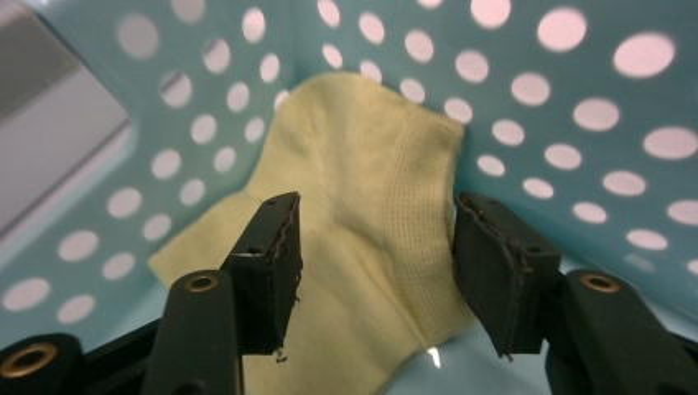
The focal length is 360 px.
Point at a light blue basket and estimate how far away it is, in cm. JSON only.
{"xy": [565, 76], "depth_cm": 7.7}
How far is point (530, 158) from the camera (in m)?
0.10
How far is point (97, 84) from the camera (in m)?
0.08
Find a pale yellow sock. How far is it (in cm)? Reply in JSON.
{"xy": [359, 148], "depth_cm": 10.8}
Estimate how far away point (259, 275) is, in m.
0.07
